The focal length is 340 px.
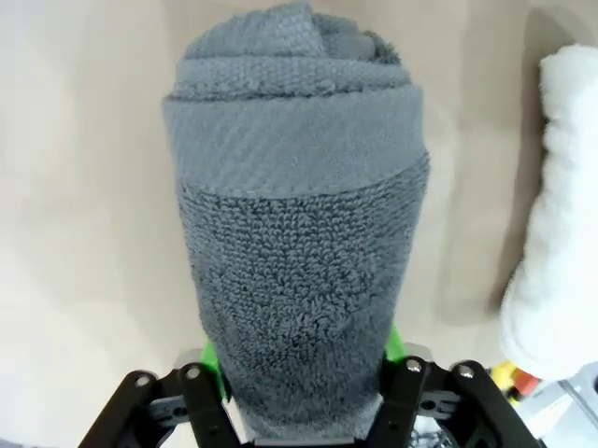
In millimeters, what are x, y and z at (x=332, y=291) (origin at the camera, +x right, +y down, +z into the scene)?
(8, 15, 82)

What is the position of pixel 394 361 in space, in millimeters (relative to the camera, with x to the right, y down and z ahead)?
(33, 45, 107)

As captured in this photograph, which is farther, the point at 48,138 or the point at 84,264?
the point at 84,264

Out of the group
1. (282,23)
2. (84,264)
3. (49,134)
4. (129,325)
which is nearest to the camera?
(282,23)

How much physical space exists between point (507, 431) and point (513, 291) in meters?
0.159

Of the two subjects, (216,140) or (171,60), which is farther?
(171,60)

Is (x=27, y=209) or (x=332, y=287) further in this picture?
(x=27, y=209)

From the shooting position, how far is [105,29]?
104 mm

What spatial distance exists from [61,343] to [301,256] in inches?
7.12

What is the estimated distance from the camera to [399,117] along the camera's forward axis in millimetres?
71

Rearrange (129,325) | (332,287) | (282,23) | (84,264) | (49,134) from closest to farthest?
(282,23), (332,287), (49,134), (84,264), (129,325)

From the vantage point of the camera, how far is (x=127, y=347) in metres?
0.173

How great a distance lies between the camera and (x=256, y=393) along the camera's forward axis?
0.330ft

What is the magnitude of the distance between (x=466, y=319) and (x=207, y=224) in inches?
8.53

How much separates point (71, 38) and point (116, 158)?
5.8 cm

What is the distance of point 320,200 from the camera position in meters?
0.071

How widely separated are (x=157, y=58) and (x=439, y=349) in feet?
0.839

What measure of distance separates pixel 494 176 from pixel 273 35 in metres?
0.165

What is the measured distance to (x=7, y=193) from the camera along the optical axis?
0.397 ft

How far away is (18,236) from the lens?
0.131 meters

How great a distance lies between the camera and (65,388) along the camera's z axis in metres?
0.180

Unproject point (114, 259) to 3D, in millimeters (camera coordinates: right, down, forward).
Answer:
(-90, 14, 148)

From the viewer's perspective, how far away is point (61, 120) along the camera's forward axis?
0.116m
